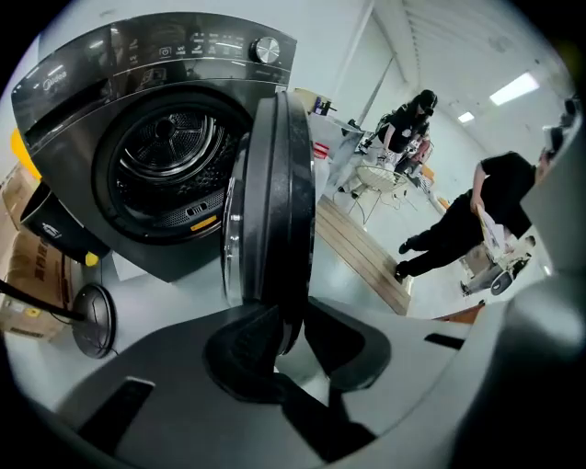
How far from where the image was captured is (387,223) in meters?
1.777

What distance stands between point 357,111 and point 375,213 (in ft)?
7.103

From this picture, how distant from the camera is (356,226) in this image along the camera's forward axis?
1.395 m

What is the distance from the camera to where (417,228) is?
1.981 meters

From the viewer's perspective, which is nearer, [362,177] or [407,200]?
[362,177]

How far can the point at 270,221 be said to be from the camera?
82 millimetres

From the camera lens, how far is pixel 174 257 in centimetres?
44.6

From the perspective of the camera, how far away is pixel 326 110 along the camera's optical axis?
1.193m

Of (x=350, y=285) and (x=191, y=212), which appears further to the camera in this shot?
(x=350, y=285)

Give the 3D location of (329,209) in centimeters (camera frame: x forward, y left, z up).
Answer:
(139.7, -38.1, 26.2)

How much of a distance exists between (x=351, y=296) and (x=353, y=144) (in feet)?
4.989

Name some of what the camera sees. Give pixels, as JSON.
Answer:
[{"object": "steel drum", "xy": [169, 160]}]

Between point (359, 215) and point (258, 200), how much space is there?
184.4 centimetres

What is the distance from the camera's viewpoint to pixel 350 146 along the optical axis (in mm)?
1300

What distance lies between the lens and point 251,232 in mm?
84

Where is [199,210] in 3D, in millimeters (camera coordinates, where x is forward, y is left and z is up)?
(430, 330, 85)

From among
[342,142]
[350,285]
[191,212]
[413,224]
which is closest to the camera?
[191,212]

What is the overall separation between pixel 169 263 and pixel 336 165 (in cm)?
165.4
